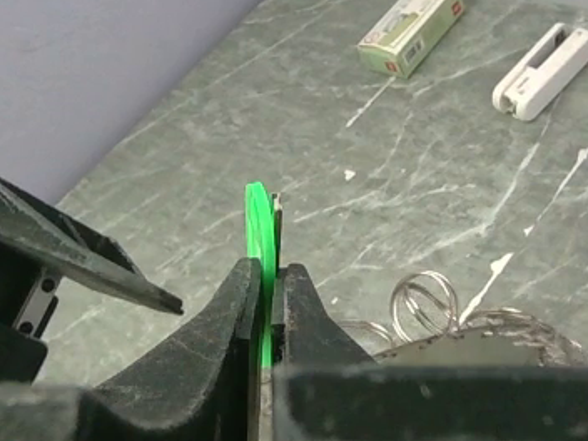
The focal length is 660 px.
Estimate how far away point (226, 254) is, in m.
0.631
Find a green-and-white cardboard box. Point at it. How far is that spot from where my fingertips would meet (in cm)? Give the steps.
Where the fingertips would meet: at (286, 268), depth: about 14.9 cm
Green-and-white cardboard box: at (408, 32), depth: about 66.6 cm
Ahead = object depth - fingertip depth = 66.6 - 14.9 = 51.7 cm
Right of the fingertips: about 11.3 cm
Down from the fingertips: about -18.1 cm
Total distance = sqrt(ahead^2 + right^2 + down^2) = sqrt(51.7^2 + 11.3^2 + (-18.1)^2) = 55.9 cm
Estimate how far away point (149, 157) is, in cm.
77.8
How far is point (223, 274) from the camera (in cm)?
61.7
